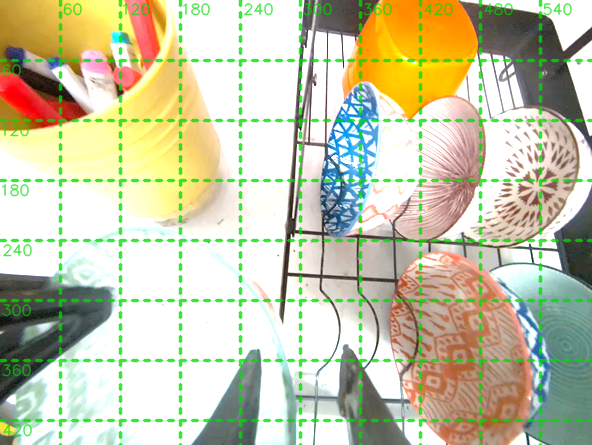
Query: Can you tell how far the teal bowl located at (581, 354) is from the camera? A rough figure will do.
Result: 16 cm.
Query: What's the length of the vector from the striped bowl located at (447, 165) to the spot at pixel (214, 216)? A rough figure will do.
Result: 24 cm.
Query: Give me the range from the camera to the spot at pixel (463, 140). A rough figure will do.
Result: 20 cm.
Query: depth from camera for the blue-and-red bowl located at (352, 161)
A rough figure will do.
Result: 25 cm.
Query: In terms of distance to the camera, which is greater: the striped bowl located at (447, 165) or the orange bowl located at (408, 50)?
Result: The striped bowl.
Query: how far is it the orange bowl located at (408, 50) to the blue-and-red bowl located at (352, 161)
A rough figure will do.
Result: 10 cm.
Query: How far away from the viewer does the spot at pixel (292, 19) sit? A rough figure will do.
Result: 34 cm.
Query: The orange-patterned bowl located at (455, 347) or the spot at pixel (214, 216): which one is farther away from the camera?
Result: The spot at pixel (214, 216).
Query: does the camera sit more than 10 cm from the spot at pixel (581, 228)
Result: Yep.
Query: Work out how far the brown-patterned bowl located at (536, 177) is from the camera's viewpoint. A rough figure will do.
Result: 22 cm.
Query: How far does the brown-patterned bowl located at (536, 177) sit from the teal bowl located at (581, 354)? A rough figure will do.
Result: 13 cm.
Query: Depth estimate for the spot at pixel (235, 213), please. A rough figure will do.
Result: 26 cm.
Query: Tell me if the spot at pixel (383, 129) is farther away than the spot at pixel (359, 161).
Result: Nope.
